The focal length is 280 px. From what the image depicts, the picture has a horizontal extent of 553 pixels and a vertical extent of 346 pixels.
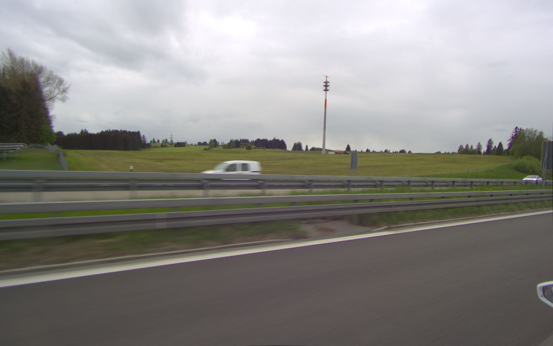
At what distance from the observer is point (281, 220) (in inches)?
280

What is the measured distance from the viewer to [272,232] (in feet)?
21.6

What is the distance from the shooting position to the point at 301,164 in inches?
3072

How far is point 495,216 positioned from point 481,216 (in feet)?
2.22

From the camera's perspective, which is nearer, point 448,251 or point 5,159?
point 448,251

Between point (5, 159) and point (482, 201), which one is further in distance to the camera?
point (5, 159)

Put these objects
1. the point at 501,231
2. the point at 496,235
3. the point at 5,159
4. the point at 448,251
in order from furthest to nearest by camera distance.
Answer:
the point at 5,159 > the point at 501,231 > the point at 496,235 > the point at 448,251

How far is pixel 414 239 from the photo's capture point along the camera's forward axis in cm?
697

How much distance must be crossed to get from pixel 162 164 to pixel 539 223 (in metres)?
57.3

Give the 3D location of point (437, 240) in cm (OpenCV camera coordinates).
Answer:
(383, 152, 685)

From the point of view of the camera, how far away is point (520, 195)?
45.8 ft

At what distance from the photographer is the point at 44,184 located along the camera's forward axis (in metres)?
6.93

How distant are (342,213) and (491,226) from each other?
5.12 metres

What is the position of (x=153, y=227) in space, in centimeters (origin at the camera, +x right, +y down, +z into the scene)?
(-241, 98, 545)

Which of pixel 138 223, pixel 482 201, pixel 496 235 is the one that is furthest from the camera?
pixel 482 201

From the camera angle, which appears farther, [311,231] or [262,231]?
[311,231]

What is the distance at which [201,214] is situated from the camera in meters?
5.94

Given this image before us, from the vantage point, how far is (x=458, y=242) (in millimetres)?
6749

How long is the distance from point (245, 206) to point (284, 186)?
11.2ft

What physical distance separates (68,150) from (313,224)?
180 ft

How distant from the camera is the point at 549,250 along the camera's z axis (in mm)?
6112

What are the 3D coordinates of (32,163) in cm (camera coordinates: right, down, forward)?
(-3698, -159, 4262)

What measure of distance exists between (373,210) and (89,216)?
7.29m
